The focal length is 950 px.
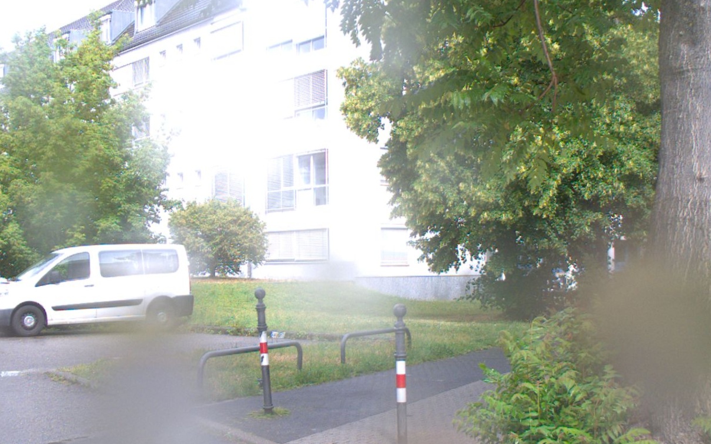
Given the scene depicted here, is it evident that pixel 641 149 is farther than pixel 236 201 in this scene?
No

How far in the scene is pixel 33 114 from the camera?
2767cm

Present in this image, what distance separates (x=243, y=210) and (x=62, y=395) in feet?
89.3

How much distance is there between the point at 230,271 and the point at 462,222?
19.1m

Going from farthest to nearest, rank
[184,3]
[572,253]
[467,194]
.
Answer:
[572,253], [467,194], [184,3]

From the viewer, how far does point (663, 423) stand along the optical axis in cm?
533

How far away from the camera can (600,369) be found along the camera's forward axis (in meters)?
5.85

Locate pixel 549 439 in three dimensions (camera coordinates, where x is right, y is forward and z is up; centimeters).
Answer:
(110, 539, -117)

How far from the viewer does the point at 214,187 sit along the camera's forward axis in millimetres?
45323

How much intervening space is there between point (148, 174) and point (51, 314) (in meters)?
8.30

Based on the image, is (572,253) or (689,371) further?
(572,253)

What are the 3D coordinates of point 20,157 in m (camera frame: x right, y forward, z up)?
(-10.03, 28.31, 1.85)

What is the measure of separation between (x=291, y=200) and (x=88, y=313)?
66.7ft

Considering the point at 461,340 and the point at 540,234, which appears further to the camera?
the point at 540,234

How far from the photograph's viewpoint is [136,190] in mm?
28664

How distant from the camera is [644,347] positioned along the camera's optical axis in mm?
5495

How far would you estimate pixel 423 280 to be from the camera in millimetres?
39112

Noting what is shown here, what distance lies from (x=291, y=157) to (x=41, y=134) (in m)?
14.2

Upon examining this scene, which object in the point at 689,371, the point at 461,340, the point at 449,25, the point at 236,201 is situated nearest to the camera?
the point at 689,371

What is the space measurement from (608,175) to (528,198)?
1.85 metres

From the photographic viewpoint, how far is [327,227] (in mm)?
38528

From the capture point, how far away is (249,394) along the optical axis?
32.3 feet

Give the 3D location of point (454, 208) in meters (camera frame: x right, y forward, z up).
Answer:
(2.20, 21.33, 0.28)
